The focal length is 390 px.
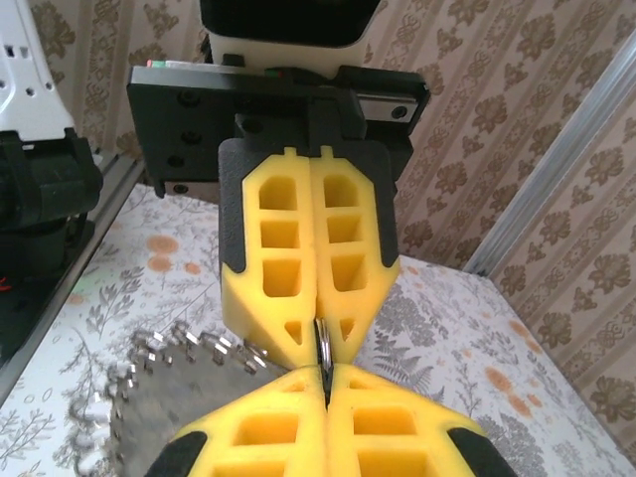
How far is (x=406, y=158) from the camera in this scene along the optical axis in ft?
0.519

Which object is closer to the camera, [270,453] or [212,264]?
[270,453]

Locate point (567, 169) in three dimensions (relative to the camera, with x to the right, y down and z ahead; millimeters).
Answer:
(483, -134, 752)

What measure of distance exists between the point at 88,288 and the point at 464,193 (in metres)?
0.678

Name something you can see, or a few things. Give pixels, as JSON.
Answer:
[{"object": "keyring", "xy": [322, 348]}, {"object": "keys", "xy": [169, 388]}]

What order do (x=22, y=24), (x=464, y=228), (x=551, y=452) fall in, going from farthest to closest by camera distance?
(x=464, y=228), (x=551, y=452), (x=22, y=24)

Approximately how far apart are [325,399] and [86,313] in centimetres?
38.5

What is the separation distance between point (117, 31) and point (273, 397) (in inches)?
25.57

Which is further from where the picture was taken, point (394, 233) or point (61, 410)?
point (61, 410)

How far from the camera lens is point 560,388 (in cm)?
58.7

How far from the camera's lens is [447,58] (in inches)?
25.18

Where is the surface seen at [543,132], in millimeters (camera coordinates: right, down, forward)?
(427, -203, 739)

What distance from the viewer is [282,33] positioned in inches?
4.50

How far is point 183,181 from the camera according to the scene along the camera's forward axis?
0.482 feet

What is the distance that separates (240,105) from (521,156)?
0.777 m

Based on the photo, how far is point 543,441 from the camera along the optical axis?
1.559ft

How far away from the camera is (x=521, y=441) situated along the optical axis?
0.460 meters

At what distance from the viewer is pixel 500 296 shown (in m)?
0.770
